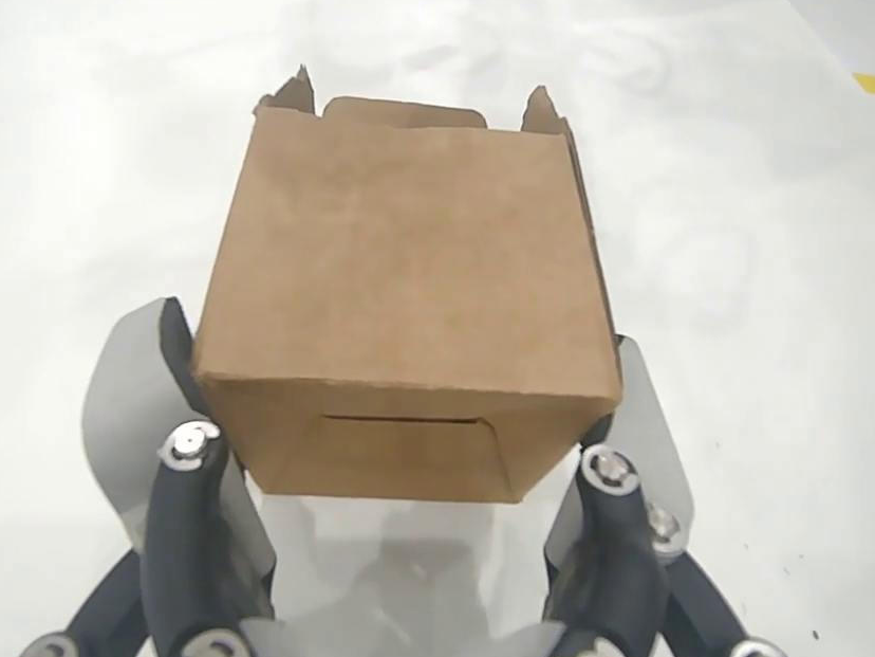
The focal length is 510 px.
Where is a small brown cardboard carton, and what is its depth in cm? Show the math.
Pixel: (405, 266)
Endpoints: (211, 279), (606, 298)
Size in the image = sqrt((606 - 211)^2 + (298 - 279)^2) = 395 px
Real size ≈ 7.5 cm
Distance from the camera = focal length * real size / size in the image = 510 * 7.5 / 395 = 9.7 cm
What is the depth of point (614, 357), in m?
0.091
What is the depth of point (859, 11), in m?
1.655
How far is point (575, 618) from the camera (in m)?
0.068
